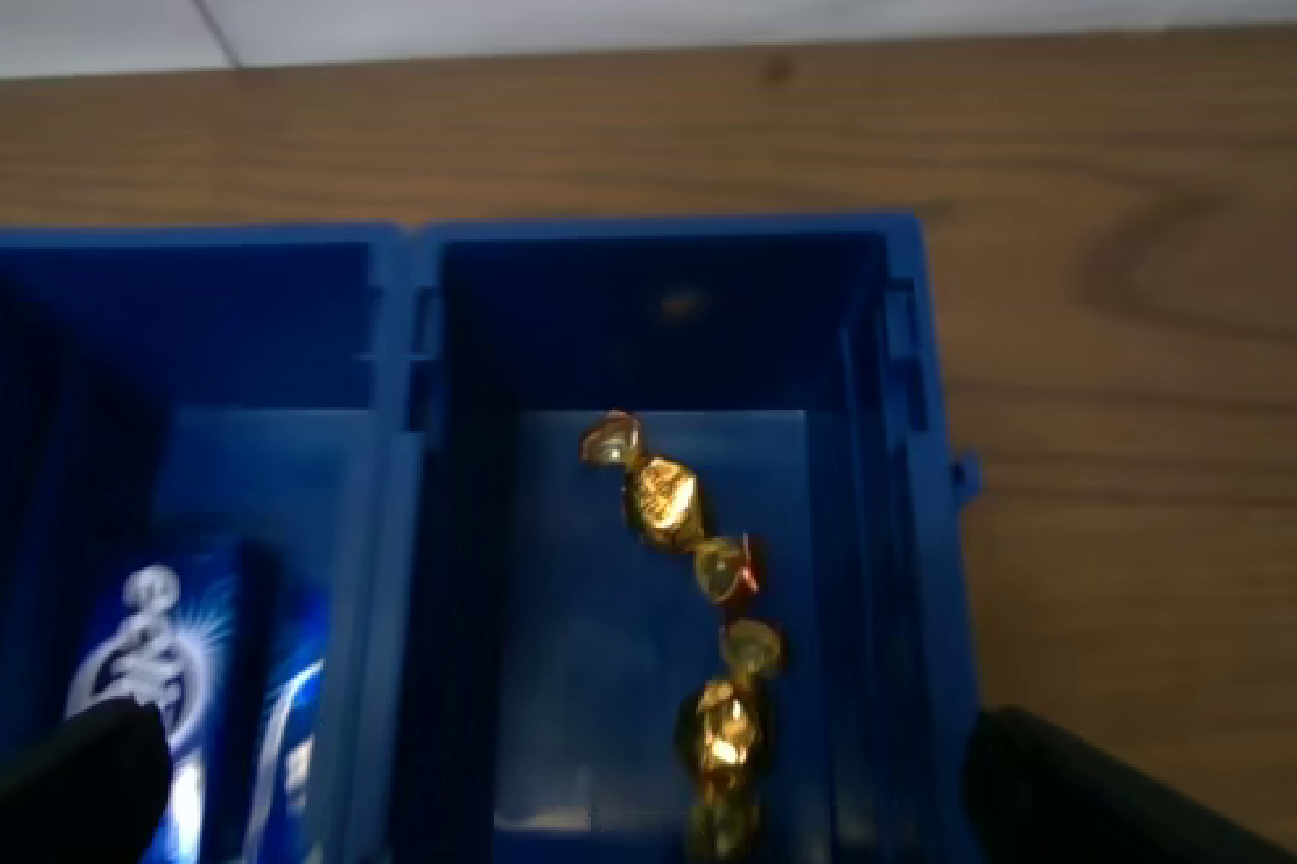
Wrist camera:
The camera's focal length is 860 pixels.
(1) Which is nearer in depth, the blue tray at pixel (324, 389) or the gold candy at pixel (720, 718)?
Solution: gold candy
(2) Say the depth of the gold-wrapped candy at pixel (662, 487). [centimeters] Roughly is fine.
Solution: 22
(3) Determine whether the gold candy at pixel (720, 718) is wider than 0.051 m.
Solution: No.
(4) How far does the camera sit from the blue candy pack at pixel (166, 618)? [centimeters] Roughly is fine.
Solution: 21
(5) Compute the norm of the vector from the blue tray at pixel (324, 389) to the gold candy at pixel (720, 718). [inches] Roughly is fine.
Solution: 5
